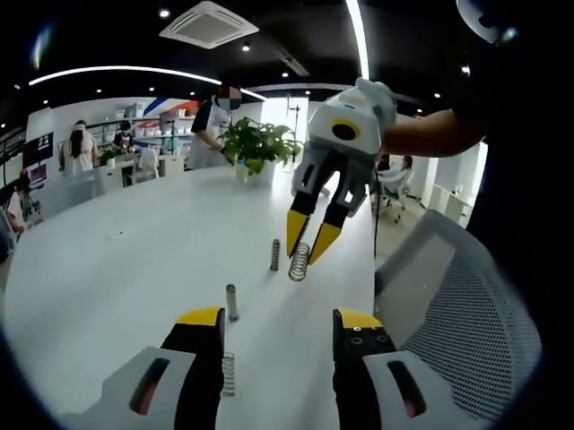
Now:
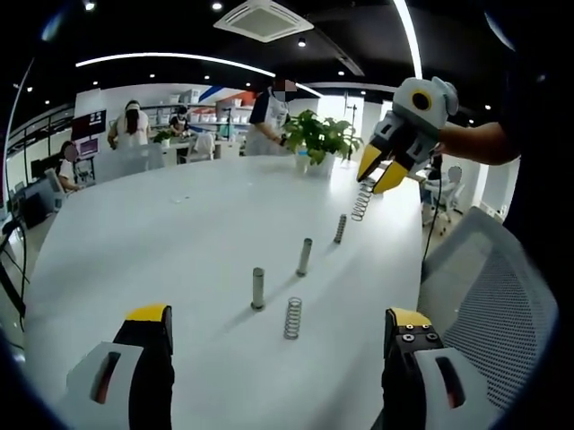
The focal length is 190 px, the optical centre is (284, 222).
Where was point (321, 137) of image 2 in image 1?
[259, 145]
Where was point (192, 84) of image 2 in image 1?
[137, 97]
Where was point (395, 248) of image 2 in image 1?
[344, 263]
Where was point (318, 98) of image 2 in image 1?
[262, 101]
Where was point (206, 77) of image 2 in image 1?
[151, 89]
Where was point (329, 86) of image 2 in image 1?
[273, 89]
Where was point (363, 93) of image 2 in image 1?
[308, 93]
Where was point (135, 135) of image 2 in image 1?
[79, 159]
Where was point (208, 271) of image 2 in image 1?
[142, 323]
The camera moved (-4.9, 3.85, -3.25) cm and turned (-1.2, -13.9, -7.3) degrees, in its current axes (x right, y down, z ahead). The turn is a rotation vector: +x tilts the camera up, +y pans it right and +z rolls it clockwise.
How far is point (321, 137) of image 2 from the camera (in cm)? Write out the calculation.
Same point in image 1: (259, 145)
Lens distortion: too large to triangulate
Depth by eye: about 80.7 cm
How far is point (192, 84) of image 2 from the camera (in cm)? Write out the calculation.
Same point in image 1: (137, 97)
Lens distortion: too large to triangulate
Depth by eye: about 352.4 cm
